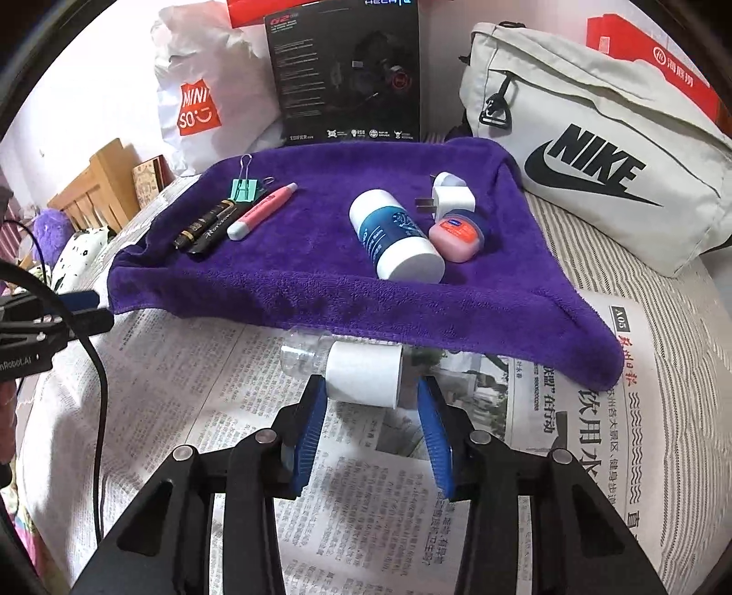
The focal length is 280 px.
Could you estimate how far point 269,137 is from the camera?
14.22 inches

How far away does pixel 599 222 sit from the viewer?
0.200 metres

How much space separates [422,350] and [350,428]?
0.182 feet

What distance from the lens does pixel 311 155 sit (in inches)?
10.67

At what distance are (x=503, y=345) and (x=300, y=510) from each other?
12.6 centimetres

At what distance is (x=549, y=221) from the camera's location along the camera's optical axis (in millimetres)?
219

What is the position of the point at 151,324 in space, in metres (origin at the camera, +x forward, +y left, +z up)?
(0.174, 0.176, -0.011)

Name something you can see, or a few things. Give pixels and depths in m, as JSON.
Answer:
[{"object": "purple towel", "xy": [320, 293], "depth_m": 0.135}, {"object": "small bottle", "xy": [363, 380], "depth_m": 0.115}, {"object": "plug adapter", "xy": [451, 195], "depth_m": 0.191}, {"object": "newspaper", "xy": [379, 494], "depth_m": 0.104}, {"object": "pink jar", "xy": [457, 235], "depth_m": 0.171}, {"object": "white-and-blue bottle", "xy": [395, 238], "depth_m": 0.148}]

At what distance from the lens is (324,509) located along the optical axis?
0.327 ft

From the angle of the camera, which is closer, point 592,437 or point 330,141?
point 592,437

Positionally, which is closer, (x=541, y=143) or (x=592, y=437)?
(x=592, y=437)

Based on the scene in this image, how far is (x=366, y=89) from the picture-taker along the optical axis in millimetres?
285

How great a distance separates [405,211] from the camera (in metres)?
0.169

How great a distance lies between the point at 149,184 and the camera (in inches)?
22.05

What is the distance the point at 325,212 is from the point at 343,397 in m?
0.169

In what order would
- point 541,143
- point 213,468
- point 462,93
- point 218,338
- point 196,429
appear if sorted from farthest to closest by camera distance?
point 462,93
point 541,143
point 218,338
point 196,429
point 213,468

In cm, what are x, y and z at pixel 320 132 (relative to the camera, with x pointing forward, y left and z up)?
(35.2, 7.6, 26.6)

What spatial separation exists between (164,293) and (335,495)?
0.574 ft
